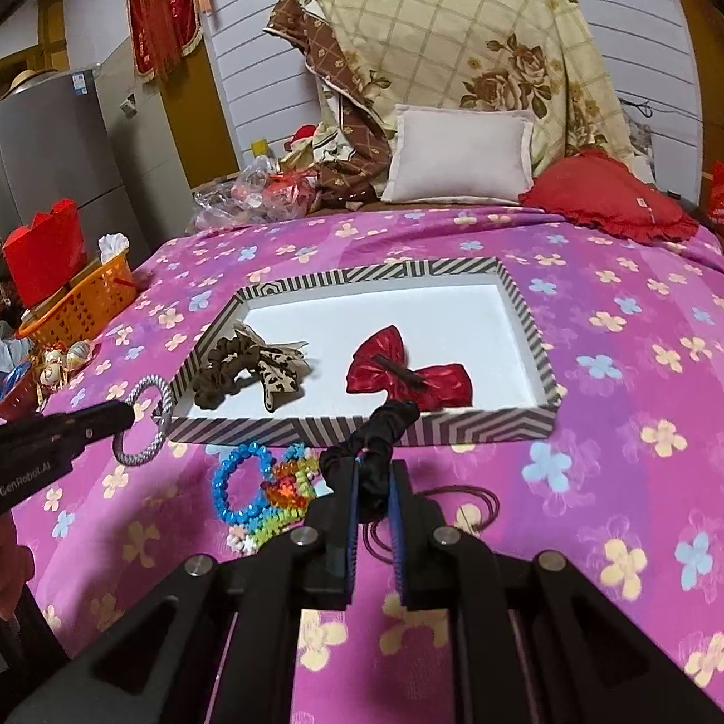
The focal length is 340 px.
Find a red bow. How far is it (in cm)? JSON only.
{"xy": [377, 368], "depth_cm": 27.6}
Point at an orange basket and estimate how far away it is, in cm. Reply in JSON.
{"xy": [105, 292], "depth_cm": 55.3}
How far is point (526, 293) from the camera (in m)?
0.353
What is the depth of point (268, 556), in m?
0.070
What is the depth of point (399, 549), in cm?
7.9
